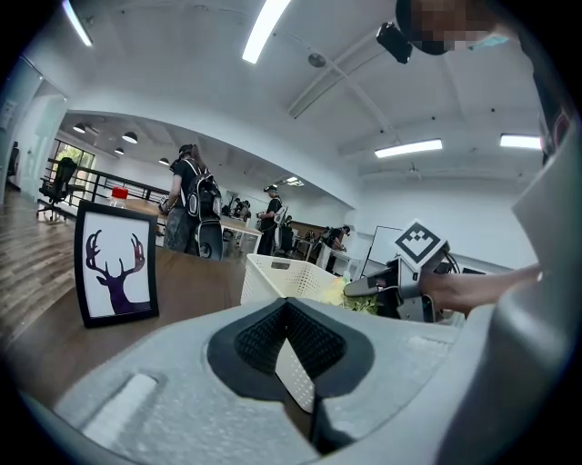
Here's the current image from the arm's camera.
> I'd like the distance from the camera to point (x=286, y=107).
about 2.43 meters
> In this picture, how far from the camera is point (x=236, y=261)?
about 2.77 meters
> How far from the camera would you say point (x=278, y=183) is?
about 5.14 meters
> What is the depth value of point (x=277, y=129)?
about 2.48 meters
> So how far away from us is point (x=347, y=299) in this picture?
about 0.24 meters
